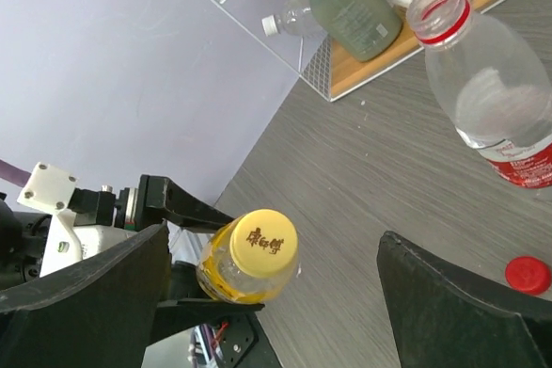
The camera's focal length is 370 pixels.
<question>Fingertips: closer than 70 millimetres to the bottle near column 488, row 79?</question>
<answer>no</answer>
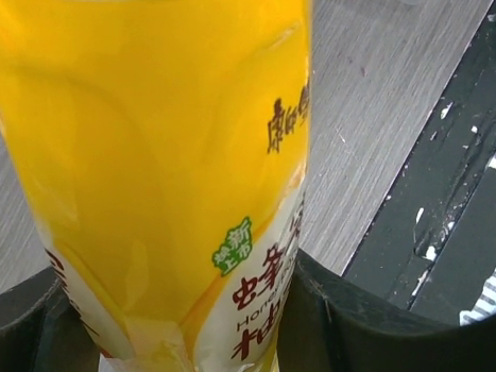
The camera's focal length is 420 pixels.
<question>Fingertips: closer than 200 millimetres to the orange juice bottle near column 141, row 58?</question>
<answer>yes</answer>
